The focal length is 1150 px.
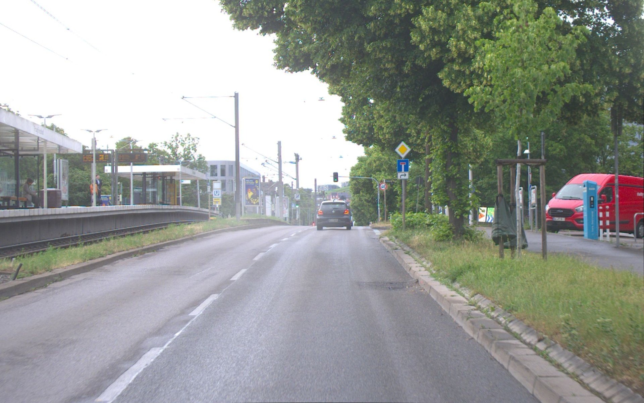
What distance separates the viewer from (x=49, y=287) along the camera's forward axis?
19027 millimetres

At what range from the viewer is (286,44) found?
33.1 metres

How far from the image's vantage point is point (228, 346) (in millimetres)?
11598

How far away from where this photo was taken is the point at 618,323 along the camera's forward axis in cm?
982

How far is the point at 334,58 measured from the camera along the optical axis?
32.1m

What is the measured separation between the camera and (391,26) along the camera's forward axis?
27.4 m

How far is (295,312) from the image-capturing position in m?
14.8

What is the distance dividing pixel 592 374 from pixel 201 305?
7817 millimetres

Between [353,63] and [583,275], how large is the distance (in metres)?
16.7

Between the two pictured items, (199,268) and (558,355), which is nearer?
(558,355)

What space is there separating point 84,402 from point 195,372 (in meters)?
1.61

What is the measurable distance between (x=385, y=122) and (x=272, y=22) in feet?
106

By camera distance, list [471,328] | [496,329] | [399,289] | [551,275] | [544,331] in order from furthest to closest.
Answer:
[399,289] > [551,275] > [471,328] > [496,329] > [544,331]

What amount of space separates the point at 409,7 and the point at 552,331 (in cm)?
1661

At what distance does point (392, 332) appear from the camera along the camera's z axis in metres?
12.8

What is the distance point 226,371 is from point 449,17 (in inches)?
671

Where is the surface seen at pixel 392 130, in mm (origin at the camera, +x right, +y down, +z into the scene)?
(3791, -3455, 59604)

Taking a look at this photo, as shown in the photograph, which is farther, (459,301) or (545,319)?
(459,301)

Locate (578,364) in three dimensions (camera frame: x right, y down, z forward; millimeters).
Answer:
(2078, 1332, 9225)

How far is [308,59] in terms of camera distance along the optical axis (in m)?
33.3

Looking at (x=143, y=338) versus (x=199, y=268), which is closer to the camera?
(x=143, y=338)

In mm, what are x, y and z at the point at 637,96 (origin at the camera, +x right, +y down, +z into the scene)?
(7780, -2447, 28135)

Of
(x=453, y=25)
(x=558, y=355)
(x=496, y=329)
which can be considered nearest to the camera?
(x=558, y=355)
